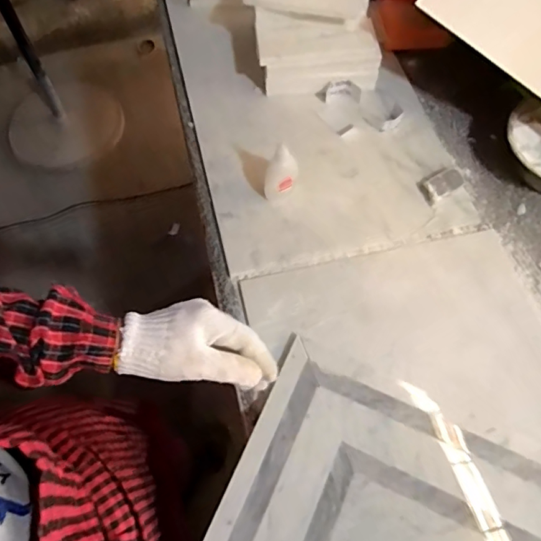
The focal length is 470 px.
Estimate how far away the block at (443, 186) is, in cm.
57.2
